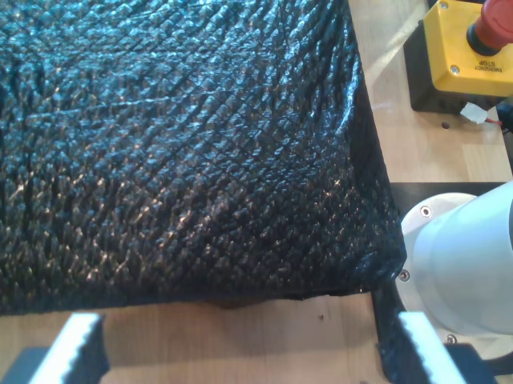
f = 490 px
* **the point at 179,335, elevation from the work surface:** 0 millimeters
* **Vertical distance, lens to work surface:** 337 millimeters
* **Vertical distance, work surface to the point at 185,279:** 97 millimeters
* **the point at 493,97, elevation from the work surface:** 32 millimeters
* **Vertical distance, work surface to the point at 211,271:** 97 millimeters
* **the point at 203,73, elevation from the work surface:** 89 millimeters
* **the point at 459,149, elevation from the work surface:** 0 millimeters
